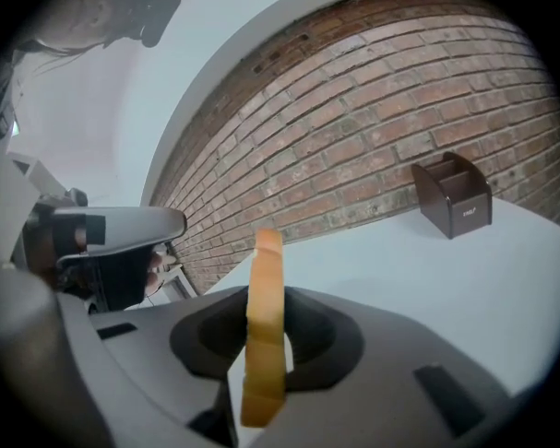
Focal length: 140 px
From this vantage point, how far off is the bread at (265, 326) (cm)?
8.5
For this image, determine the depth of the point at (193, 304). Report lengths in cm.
6.7
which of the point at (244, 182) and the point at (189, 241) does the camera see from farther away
point at (189, 241)
